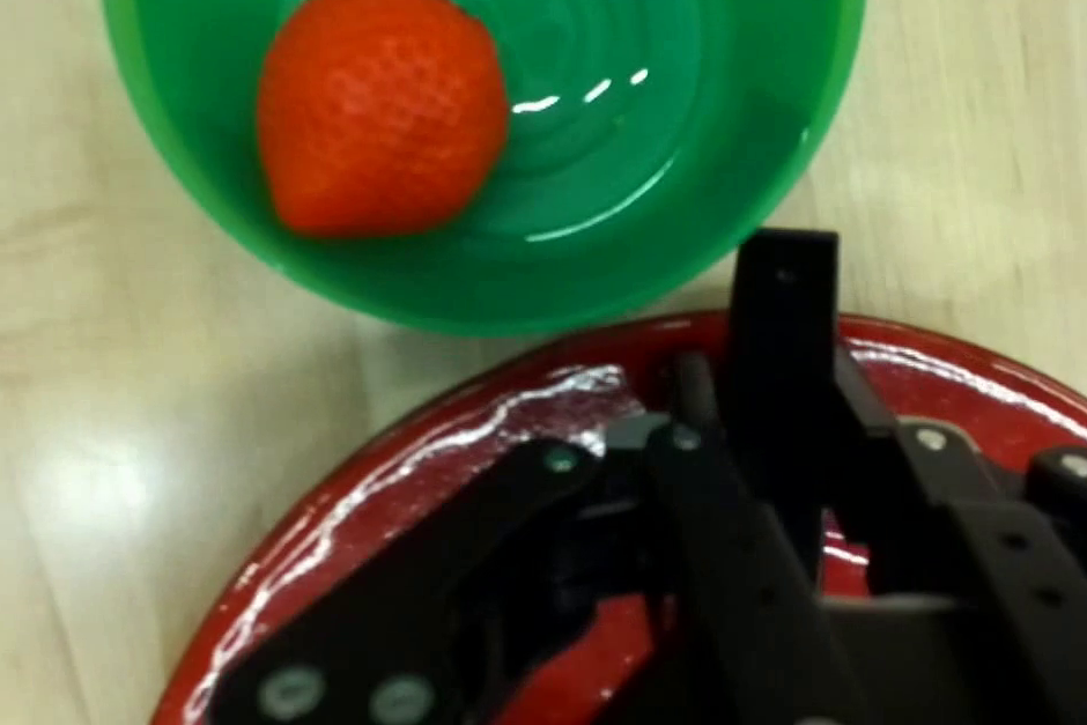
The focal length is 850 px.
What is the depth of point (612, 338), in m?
0.18
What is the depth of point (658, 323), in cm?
17.9
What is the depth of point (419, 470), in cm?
17.6
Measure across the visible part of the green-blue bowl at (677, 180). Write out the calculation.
Actual size ≈ 12.0 cm
Edges: (138, 114), (834, 114)
Size in the image = 834 − 138 = 696 px
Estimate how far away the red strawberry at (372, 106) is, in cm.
14.6
